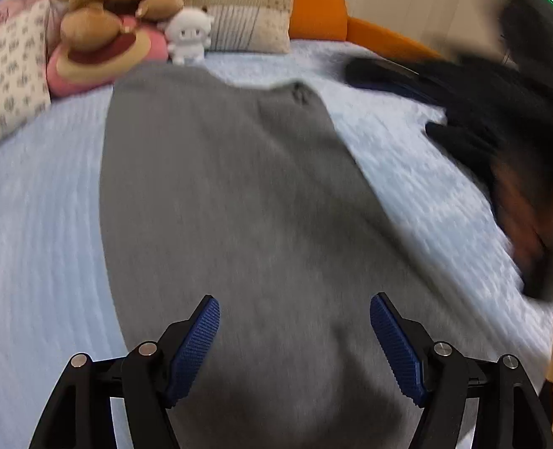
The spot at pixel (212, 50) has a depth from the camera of 0.610 meters.
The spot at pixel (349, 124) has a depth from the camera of 0.380 meters.
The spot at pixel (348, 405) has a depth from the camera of 0.113 meters.
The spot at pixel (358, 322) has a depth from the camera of 0.143 meters.
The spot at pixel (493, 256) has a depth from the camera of 0.251 meters.
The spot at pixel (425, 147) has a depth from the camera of 0.380 meters.
